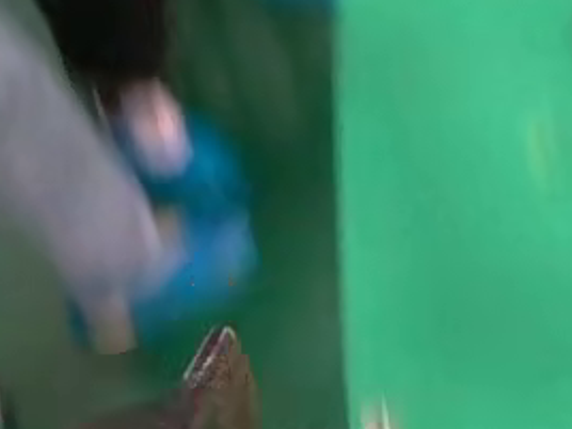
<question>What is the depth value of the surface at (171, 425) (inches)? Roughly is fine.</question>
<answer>about 5 inches</answer>
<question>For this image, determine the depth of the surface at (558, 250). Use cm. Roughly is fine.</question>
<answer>about 52 centimetres</answer>
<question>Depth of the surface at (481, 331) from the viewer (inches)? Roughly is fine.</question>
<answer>about 20 inches</answer>
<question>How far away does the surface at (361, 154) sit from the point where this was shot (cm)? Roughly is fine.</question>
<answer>about 60 centimetres</answer>
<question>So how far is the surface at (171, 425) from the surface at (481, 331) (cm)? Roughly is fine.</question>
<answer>about 40 centimetres</answer>
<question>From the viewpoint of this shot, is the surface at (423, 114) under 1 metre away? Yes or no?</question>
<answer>yes</answer>
